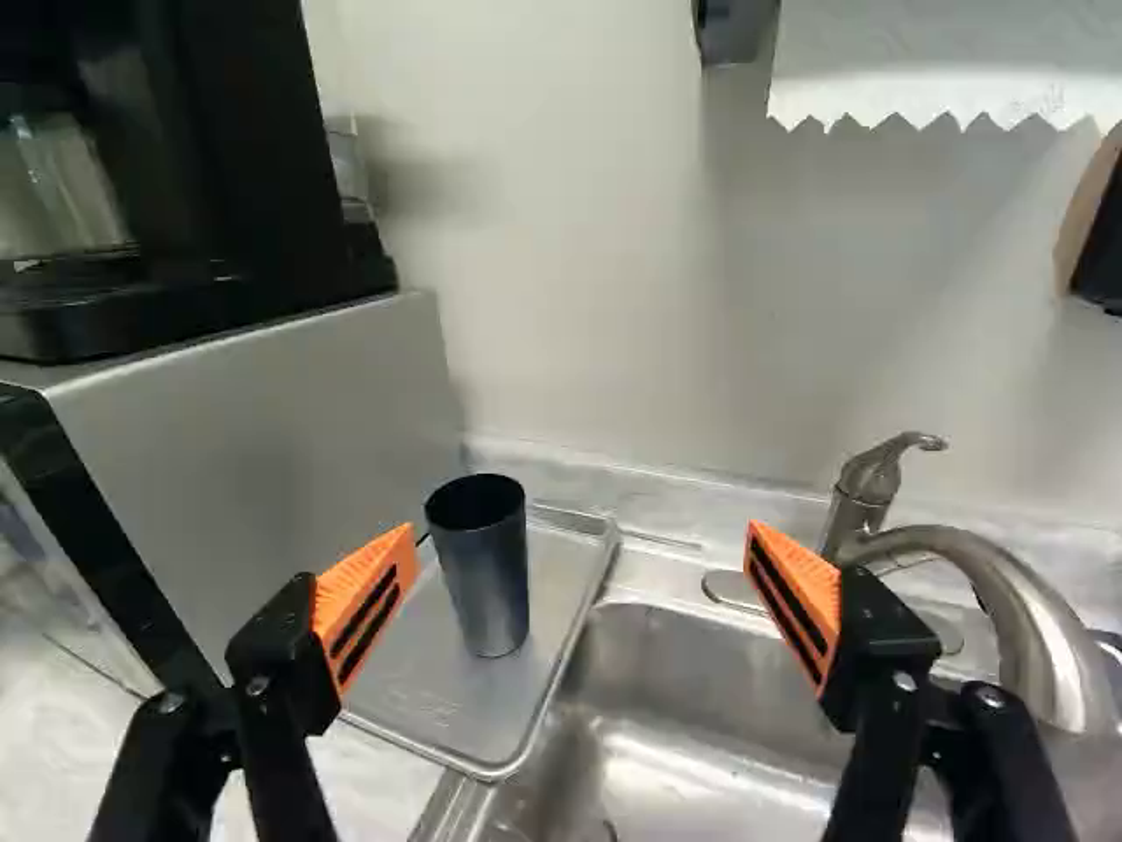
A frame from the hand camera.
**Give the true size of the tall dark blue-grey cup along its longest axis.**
The estimated length of the tall dark blue-grey cup is 0.179 m.

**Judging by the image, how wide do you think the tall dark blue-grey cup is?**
The physical width of the tall dark blue-grey cup comes out to 0.074 m.

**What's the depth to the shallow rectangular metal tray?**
From where the picture was taken, the shallow rectangular metal tray is about 0.370 m away.

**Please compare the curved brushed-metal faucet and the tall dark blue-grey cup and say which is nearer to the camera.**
Between the curved brushed-metal faucet and the tall dark blue-grey cup, the lens is nearest to the curved brushed-metal faucet.

